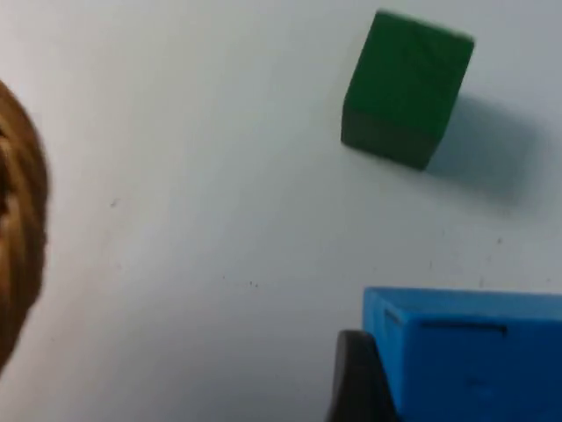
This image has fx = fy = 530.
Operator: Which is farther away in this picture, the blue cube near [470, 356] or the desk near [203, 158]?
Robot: Probably the desk.
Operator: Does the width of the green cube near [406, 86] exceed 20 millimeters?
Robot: yes
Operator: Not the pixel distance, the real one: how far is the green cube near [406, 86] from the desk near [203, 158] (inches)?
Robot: Roughly 4.7 inches.
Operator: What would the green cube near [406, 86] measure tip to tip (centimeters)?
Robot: Best guess, 6.8 centimeters.
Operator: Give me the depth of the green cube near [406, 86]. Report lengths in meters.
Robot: 0.247 meters, roughly.
